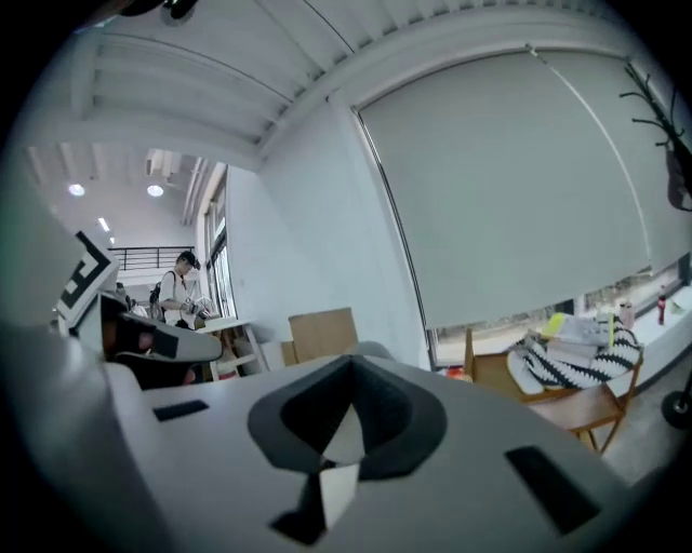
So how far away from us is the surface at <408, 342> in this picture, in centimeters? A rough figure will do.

It's 79 cm away.

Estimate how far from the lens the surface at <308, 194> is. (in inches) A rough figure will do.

45 in from the camera.

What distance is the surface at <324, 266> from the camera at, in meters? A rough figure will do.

Roughly 1.09 m from the viewpoint.

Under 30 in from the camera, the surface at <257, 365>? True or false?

False

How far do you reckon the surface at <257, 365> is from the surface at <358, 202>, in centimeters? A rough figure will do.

Around 175 cm.

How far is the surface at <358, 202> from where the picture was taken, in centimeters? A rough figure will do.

Its depth is about 92 cm.

